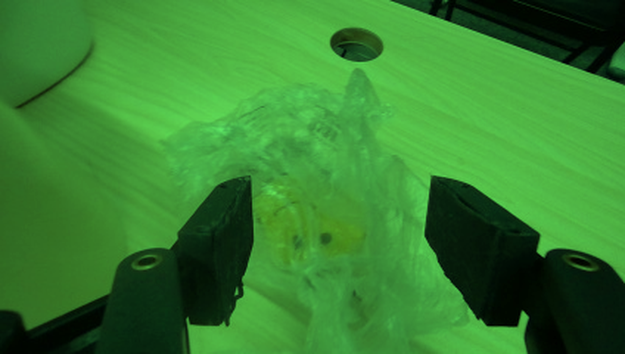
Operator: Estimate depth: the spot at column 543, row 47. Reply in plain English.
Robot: The estimated depth of the spot at column 543, row 47 from the camera is 1.246 metres.
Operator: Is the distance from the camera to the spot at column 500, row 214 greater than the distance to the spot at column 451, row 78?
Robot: No
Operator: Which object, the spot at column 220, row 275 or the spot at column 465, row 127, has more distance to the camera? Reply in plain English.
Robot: Looking at the spot at column 220, row 275 and the spot at column 465, row 127, the one further back is the spot at column 465, row 127.
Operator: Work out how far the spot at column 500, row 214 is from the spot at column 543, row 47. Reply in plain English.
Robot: Straight-line distance, the spot at column 500, row 214 to the spot at column 543, row 47: 1.544 metres.
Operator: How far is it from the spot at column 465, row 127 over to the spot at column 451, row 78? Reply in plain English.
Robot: The vector from the spot at column 465, row 127 to the spot at column 451, row 78 has a length of 0.054 metres.
